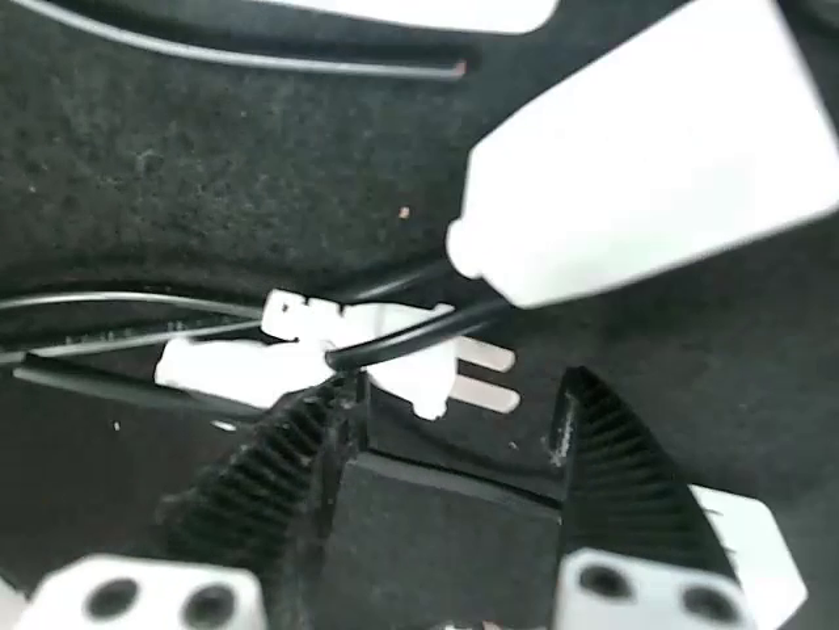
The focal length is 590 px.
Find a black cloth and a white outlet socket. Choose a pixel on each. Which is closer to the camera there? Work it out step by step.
Black cloth: at (156, 171), depth ~ 11.0 cm
White outlet socket: at (657, 171), depth ~ 7.9 cm
Compare the depths: 7.9 < 11.0
Closer: white outlet socket
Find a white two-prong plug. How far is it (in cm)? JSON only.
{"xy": [413, 379], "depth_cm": 12.7}
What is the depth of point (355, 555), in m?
0.190
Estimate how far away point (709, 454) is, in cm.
15.8
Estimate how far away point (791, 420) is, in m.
0.150
